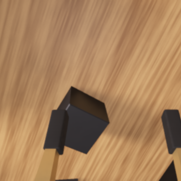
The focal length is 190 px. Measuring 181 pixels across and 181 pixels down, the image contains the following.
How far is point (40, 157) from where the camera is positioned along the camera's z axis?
259 millimetres

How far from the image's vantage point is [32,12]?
0.616 feet

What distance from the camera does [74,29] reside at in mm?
195

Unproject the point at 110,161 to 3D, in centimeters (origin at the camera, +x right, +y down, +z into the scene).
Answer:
(3.0, 10.4, 27.1)

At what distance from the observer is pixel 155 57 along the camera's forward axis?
0.211 m

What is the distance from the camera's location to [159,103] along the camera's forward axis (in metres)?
0.236

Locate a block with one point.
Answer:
(83,119)

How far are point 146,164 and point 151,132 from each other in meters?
0.058

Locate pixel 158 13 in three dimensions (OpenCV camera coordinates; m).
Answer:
(0.073, -0.083, 0.192)

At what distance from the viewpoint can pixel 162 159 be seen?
0.276 meters

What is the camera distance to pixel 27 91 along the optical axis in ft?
0.723

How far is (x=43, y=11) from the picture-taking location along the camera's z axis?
18.8 centimetres
